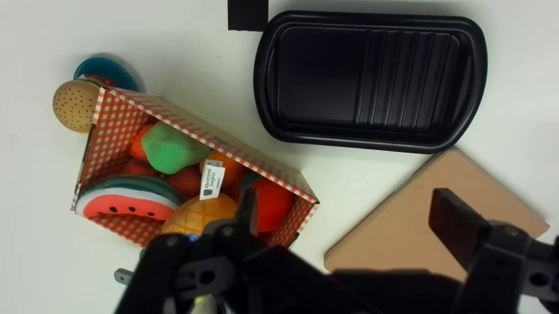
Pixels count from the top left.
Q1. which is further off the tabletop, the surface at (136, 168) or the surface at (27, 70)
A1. the surface at (136, 168)

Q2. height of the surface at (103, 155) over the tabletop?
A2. 0.078 m

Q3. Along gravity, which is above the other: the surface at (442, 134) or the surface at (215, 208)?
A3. the surface at (215, 208)

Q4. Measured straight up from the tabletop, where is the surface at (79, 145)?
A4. 0.000 m

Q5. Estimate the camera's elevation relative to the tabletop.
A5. 0.409 m

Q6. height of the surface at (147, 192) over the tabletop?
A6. 0.103 m

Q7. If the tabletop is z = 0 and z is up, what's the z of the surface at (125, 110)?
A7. 0.064 m

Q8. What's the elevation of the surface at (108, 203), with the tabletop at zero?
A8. 0.112 m

